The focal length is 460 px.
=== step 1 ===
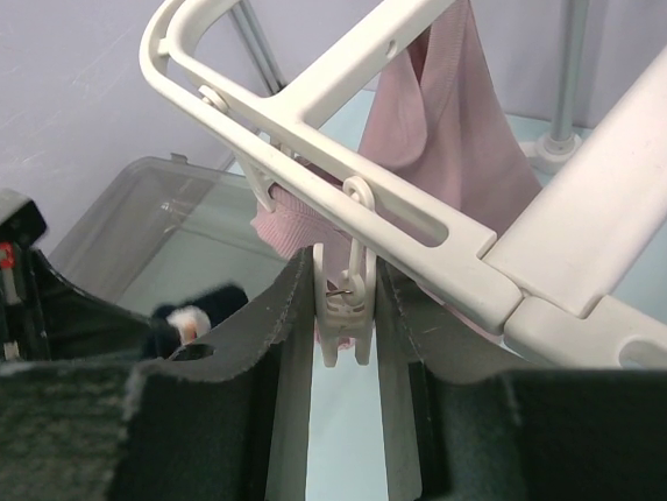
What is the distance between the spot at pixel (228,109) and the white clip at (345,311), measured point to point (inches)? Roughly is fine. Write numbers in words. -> three inches
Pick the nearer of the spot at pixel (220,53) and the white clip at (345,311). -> the white clip at (345,311)
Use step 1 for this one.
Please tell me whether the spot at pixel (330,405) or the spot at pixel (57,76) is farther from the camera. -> the spot at pixel (57,76)
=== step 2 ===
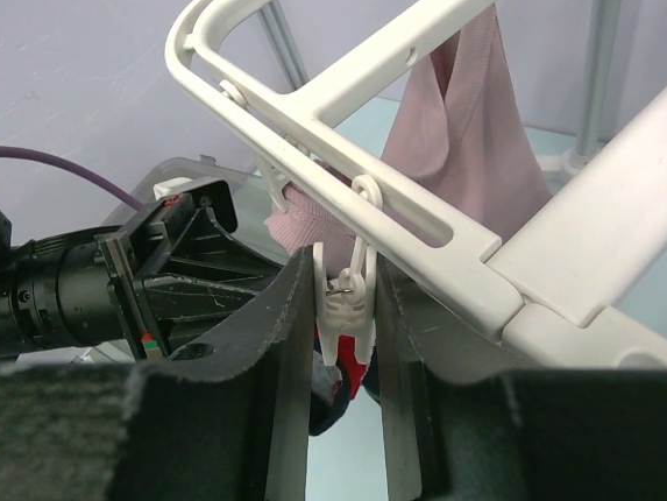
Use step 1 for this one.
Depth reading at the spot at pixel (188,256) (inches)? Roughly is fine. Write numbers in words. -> twenty-eight inches
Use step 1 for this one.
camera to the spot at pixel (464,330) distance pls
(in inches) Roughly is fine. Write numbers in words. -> four inches
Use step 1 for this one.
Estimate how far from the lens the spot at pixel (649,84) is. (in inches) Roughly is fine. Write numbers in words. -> five inches
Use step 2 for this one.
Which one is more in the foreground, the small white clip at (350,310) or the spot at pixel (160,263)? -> the small white clip at (350,310)
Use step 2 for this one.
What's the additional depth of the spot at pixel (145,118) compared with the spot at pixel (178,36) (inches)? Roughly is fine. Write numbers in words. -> twenty-one inches
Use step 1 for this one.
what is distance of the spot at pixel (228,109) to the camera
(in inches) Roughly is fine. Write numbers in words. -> seven inches
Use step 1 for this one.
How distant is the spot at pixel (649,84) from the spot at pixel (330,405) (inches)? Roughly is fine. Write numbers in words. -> eighteen inches
